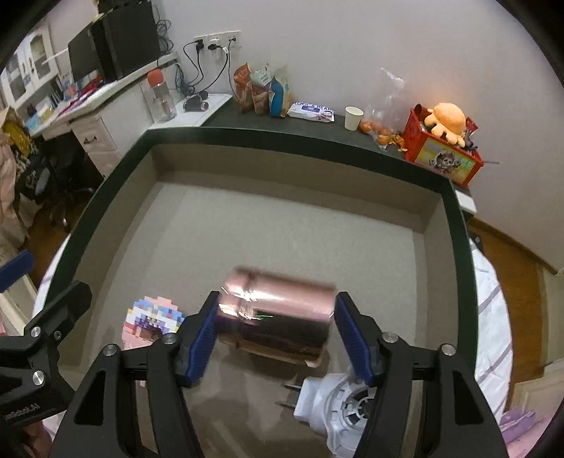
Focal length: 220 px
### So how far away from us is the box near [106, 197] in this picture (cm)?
The camera is 13.7 cm from the box near [106, 197].

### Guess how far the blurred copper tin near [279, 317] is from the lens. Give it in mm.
It's about 90 mm away.

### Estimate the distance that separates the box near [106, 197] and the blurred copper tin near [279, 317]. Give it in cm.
~16.6 cm

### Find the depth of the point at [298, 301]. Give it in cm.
9.2 cm or so.

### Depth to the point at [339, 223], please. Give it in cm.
The camera is 17.5 cm from the point at [339, 223].

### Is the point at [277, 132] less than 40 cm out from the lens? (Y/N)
Y

